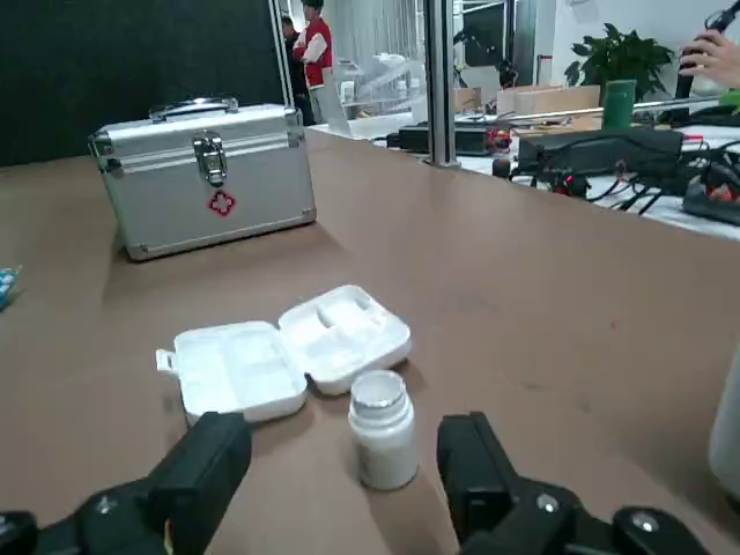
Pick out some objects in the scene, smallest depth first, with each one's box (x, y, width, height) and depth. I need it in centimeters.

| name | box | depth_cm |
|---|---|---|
| white container | [348, 370, 71, 120] | 21.1 |
| white container | [156, 286, 256, 136] | 30.9 |
| blue blister pack | [0, 268, 20, 42] | 48.5 |
| silver metal case | [90, 99, 226, 161] | 54.6 |
| green cylinder | [602, 80, 35, 50] | 88.8 |
| cardboard box | [497, 86, 103, 30] | 134.7 |
| white container | [340, 81, 15, 23] | 152.4 |
| cardboard box | [454, 88, 28, 24] | 168.6 |
| green potted plant | [565, 23, 108, 78] | 330.4 |

